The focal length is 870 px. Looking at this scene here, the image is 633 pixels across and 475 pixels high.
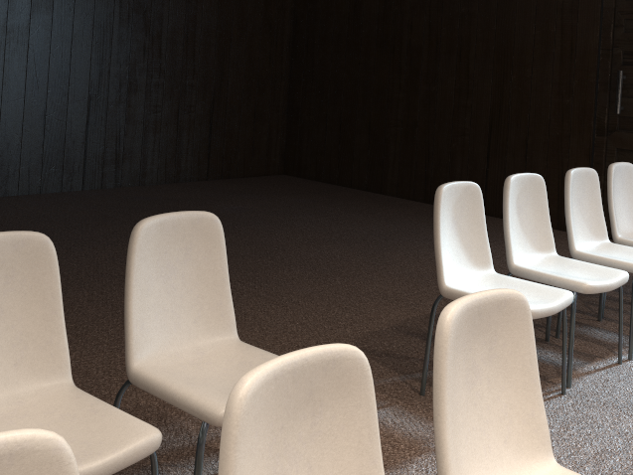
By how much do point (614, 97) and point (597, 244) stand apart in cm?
292

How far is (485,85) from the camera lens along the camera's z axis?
27.1ft

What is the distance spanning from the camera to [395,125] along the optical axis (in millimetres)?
9100

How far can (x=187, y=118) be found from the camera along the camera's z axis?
917cm

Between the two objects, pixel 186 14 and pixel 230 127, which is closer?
pixel 186 14

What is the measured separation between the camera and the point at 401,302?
211 inches

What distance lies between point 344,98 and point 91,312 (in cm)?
529

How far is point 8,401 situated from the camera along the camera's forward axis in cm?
249

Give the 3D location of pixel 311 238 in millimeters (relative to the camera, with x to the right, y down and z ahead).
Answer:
(-38, 5, 6957)

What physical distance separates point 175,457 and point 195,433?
201 millimetres

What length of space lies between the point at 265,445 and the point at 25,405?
1.11m

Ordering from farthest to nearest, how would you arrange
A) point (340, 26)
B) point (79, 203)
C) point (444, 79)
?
1. point (340, 26)
2. point (444, 79)
3. point (79, 203)

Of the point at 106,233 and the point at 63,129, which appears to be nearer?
the point at 106,233

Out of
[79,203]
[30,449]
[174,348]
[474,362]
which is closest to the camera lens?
[30,449]

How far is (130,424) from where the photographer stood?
2.38m

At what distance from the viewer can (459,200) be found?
4.06 meters

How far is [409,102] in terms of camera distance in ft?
29.3

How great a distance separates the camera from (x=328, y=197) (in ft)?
29.4

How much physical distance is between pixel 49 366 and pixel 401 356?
2209 millimetres

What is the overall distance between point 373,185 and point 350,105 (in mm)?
912

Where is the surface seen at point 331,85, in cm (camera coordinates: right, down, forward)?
(16, -168, 967)

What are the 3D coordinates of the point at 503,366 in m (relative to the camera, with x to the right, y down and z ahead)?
(0.46, 0.31, 2.23)

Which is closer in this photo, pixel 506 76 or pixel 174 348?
pixel 174 348
